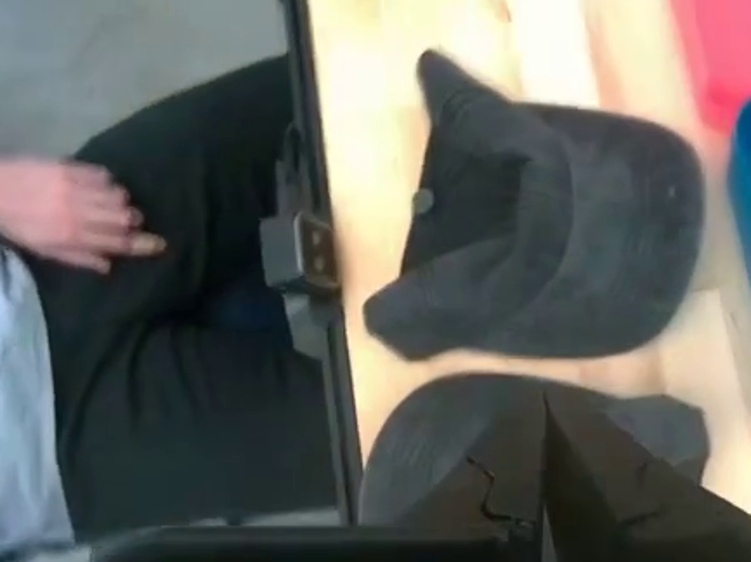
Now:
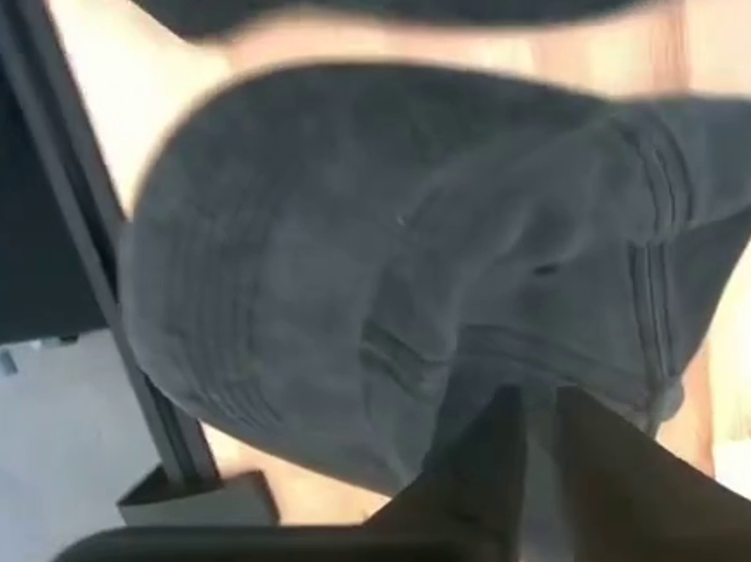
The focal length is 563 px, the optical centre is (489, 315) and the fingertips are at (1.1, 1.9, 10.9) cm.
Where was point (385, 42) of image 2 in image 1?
[499, 364]
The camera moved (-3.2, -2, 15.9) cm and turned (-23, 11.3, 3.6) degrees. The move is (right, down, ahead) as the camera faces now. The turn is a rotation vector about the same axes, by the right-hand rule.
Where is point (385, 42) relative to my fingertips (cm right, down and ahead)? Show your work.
Same point in image 1: (499, 364)
Lens distortion: small
Without the rotation = (499, 364) rotated by (23, -11.3, -3.6) degrees = (379, 133)
Shift in y = 133 - 42 = 91 px
Pixels from centre = 133 - 315 = -182 px
Depth = (focal length · move down - pixels from centre · move ahead) / shift = (563 · (-2) - (-182) · 15.9) / 91 = (-1126 - (-2893.8)) / 91 = 1767.8 / 91 = 19.4 cm
Right of the camera = (x - centre x) · depth / focal length = (385 - 489) · 19.4 / 563 = -3.6 cm
Down from the camera = (y - centre y) · depth / focal length = (42 - 315) · 19.4 / 563 = -9.4 cm
Offset = (right, down, depth) - fingertips = (-3.6, -9.4, 19.4) - (1.1, 1.9, 10.9) = (-4.7, -11.3, 8.5) cm
If I closed now, would that point be between the fingertips? no
